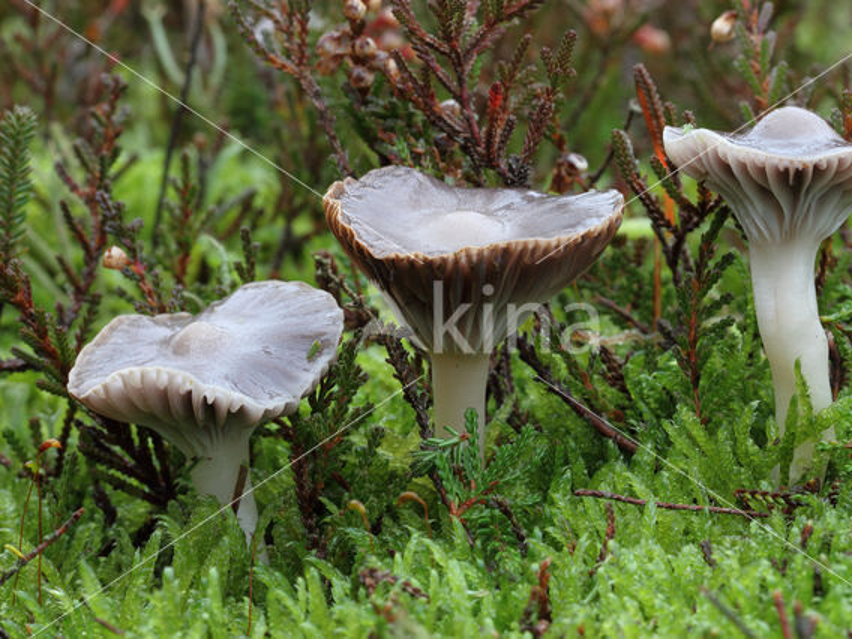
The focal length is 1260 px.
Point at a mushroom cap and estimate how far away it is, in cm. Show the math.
Position in the image: (465, 248)
Edges: (333, 233), (597, 254)
Size in pixels = √((597 - 333)² + (254 - 233)²) = 265 px
Real size ≈ 4.0 cm
Depth = focal length · real size / size in pixels = 1260 · 4.0 / 265 = 19.0 cm
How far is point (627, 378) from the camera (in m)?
0.228
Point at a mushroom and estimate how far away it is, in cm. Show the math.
Position in the image: (792, 227)
Edges: (789, 107), (801, 476)
Size in pixels = √((801 - 789)² + (476 - 107)²) = 369 px
Real size ≈ 5.7 cm
Depth = focal length · real size / size in pixels = 1260 · 5.7 / 369 = 19.5 cm
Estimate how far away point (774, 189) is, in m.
0.187
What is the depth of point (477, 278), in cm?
18.3
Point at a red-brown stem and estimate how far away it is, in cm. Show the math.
Position in the image: (669, 504)
Edges: (573, 492), (768, 516)
Size in pixels = √((768 - 573)² + (516 - 492)²) = 196 px
Real size ≈ 3.0 cm
Depth = focal length · real size / size in pixels = 1260 · 3.0 / 196 = 19.3 cm
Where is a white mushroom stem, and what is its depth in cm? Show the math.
Position in the image: (792, 329)
Edges: (780, 245), (807, 470)
Size in pixels = √((807 - 780)² + (470 - 245)²) = 227 px
Real size ≈ 3.6 cm
Depth = focal length · real size / size in pixels = 1260 · 3.6 / 227 = 20.0 cm
